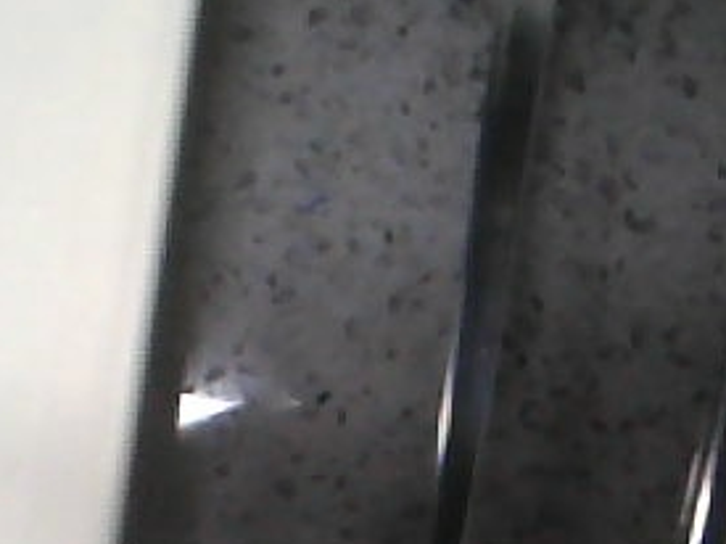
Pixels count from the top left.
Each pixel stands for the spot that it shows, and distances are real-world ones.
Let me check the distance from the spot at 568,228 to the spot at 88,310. Best guess: 6.3 cm.
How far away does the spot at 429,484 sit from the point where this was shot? It's 16.9 cm away.
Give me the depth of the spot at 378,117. Roughly 16.7 cm.
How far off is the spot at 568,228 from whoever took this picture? The camera is 16.6 cm from the spot at 568,228.
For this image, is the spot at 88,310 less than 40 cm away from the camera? Yes.
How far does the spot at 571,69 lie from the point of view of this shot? That's 16.5 cm.
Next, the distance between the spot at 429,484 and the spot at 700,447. roughly 3.5 cm
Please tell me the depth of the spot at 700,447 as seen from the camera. The spot at 700,447 sits about 16.6 cm away.
